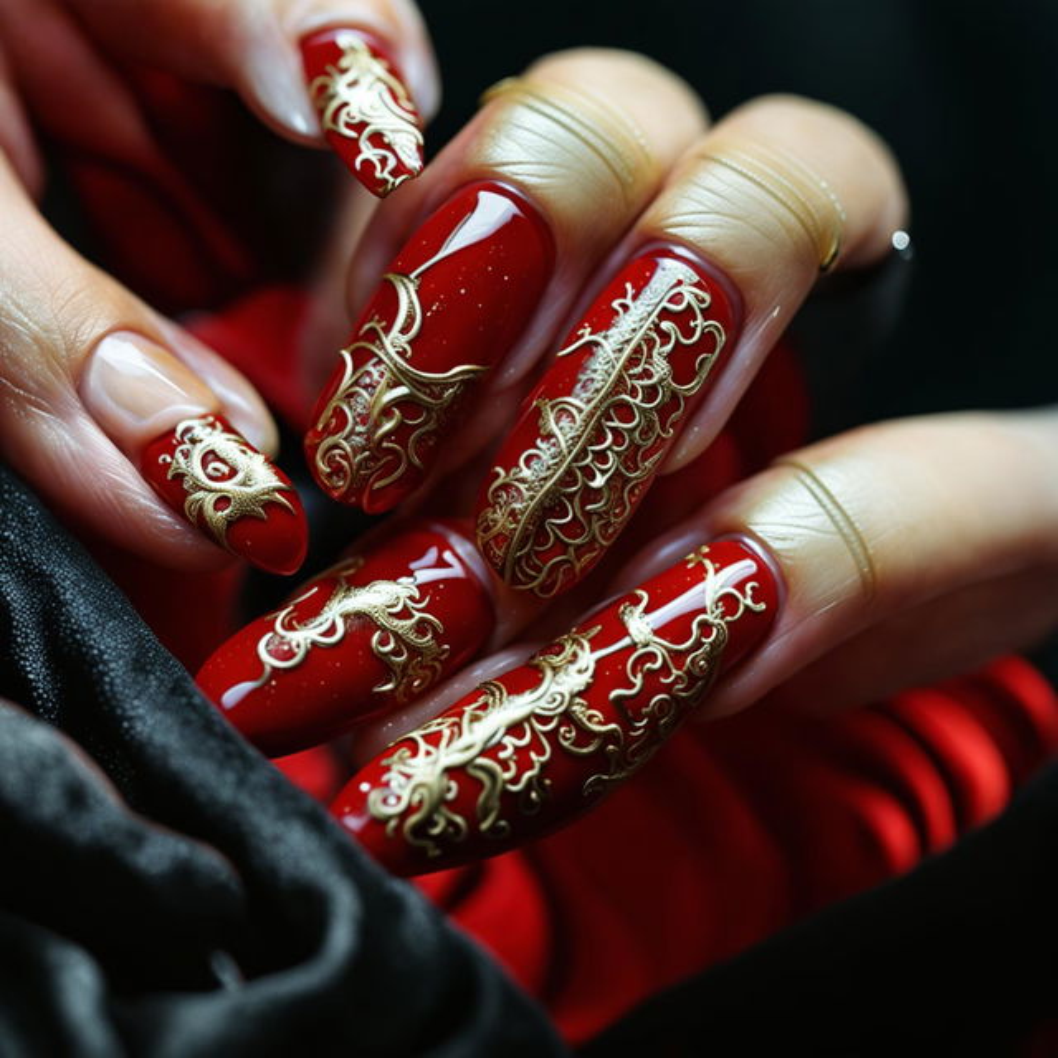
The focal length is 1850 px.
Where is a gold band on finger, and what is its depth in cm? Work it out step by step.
Position in the image: (791, 192)
Edges: (721, 144), (840, 237)
Span in pixels = √((840 - 721)² + (237 - 144)²) = 151 px
Actual span ≈ 1.4 cm
Depth = focal length × actual span / span in pixels = 1850 × 1.4 / 151 = 17.2 cm
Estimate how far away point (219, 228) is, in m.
0.212
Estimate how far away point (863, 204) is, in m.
0.184
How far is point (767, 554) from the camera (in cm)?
16.3
